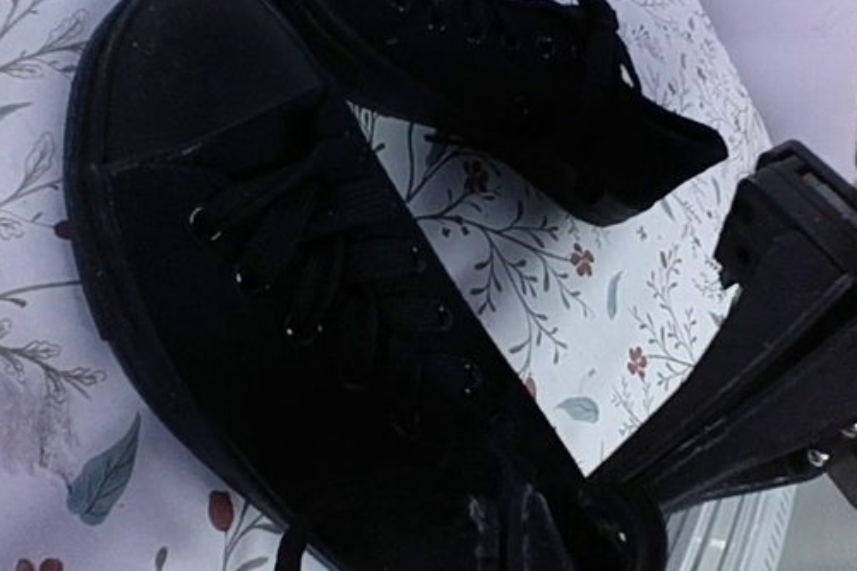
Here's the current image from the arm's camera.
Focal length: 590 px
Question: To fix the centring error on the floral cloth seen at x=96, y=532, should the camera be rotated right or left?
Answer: left

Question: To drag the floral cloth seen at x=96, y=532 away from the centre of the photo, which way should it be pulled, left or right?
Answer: left

